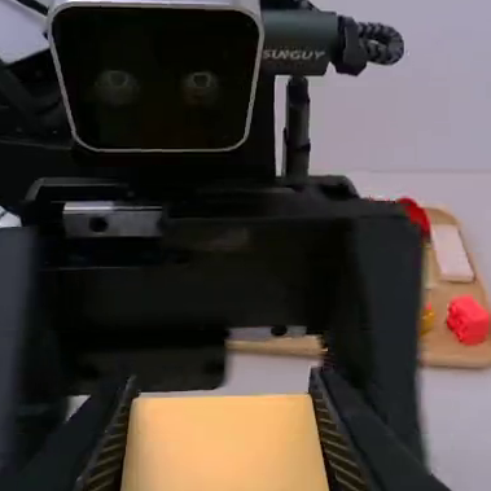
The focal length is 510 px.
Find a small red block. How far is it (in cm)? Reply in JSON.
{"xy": [470, 321], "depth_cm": 45.7}
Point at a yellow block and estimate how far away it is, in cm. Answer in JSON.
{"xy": [211, 455], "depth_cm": 8.1}
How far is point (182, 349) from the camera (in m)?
0.156
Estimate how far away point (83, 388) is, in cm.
15.8
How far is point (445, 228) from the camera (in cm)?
61.4
